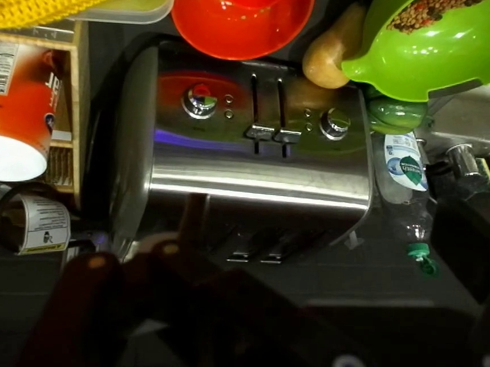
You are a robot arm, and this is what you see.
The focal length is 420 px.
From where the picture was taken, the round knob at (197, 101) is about 44 centimeters away.
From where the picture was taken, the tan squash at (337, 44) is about 46 centimeters away.
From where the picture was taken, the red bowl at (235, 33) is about 46 centimeters away.
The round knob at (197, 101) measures 3 centimeters across.
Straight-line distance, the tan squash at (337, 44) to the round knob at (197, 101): 17 centimeters.
